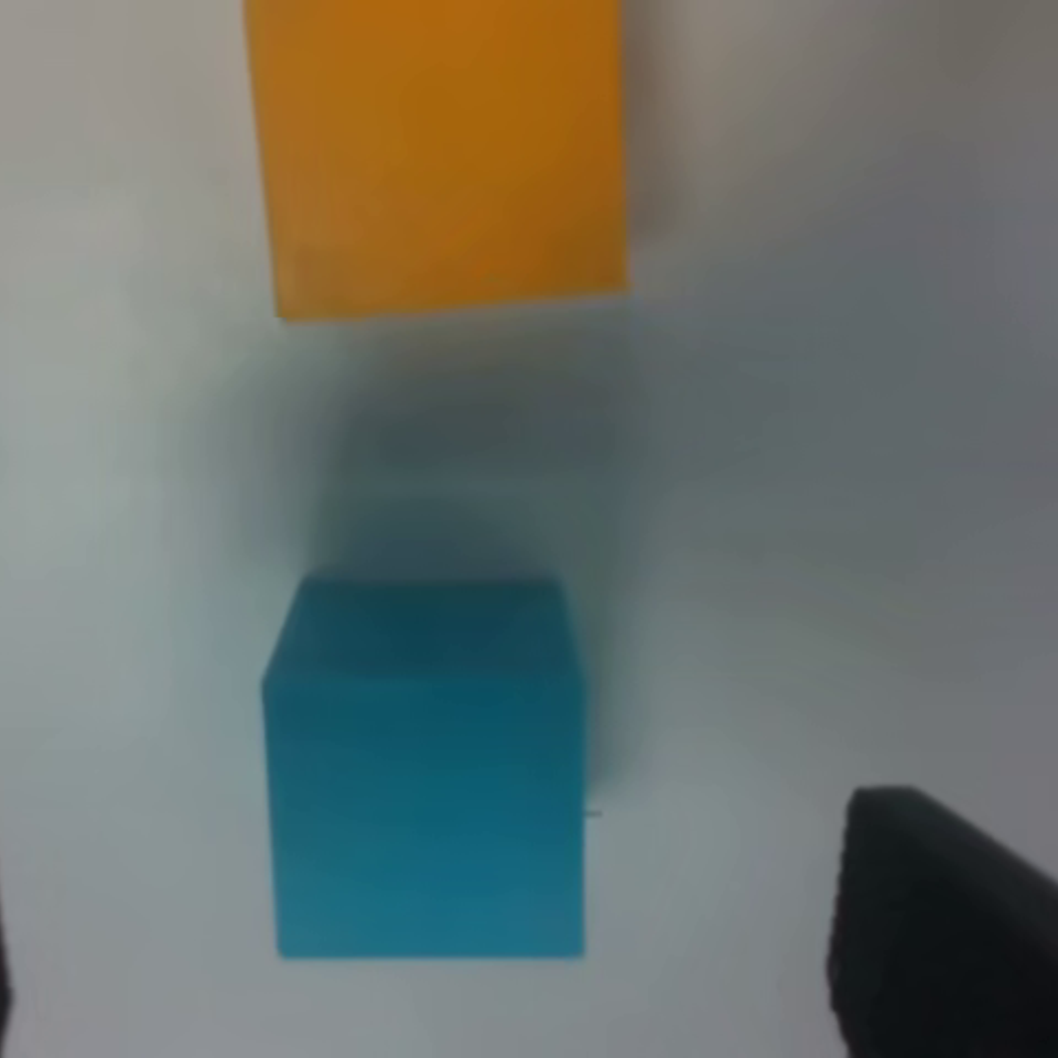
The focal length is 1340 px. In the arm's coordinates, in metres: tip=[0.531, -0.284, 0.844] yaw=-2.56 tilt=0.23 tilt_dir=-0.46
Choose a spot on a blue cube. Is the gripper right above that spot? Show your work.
Blue cube: at (424, 763)
Where the gripper would land: (414, 688)
Offset right in the picture ≈ 0.001 m
Offset up in the picture ≈ -0.009 m
Picture right, in the arm's axes = (cos(yaw), sin(yaw)) = (cos(-2.56), sin(-2.56)) = (-0.836, -0.549)
Picture up, in the arm's axes = (-sin(yaw), cos(yaw)) = (0.549, -0.836)
Move = offset right * picture right + offset up * picture up = 0.001 * (-0.836, -0.549) + (-0.009) * (0.549, -0.836) = (-0.006, 0.007) m
Target = tip + move = (0.531, -0.284) + (-0.006, 0.007) = (0.525, -0.277) m
Distance to move = sqrt((-0.006)^2 + 0.007^2) = 0.009 m
Lined up (within 0.02 m)? 0.009 < 0.02, so yes
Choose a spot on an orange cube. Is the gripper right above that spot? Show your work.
Orange cube: at (433, 146)
Where the gripper would land: (414, 688)
Offset right in the picture ≈ 0.001 m
Offset up in the picture ≈ 0.065 m
Picture right, in the arm's axes = (cos(yaw), sin(yaw)) = (cos(-2.56), sin(-2.56)) = (-0.836, -0.549)
Picture up, in the arm's axes = (-sin(yaw), cos(yaw)) = (0.549, -0.836)
Move = offset right * picture right + offset up * picture up = 0.001 * (-0.836, -0.549) + 0.065 * (0.549, -0.836) = (0.035, -0.055) m
Target = tip + move = (0.531, -0.284) + (0.035, -0.055) = (0.566, -0.339) m
Distance to move = sqrt(0.035^2 + (-0.055)^2) = 0.065 m
Lined up (within 0.02 m)? 0.065 >= 0.02, so no
